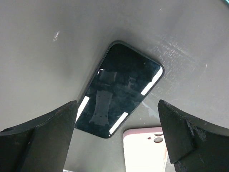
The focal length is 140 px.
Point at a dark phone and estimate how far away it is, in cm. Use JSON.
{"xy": [119, 82], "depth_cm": 17.3}
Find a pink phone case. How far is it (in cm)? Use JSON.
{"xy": [145, 150], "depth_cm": 25.4}
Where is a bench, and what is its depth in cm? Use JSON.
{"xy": [43, 43], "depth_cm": 15.3}
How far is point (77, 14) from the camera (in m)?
0.14
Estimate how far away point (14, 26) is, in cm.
14.4
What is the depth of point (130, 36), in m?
0.15
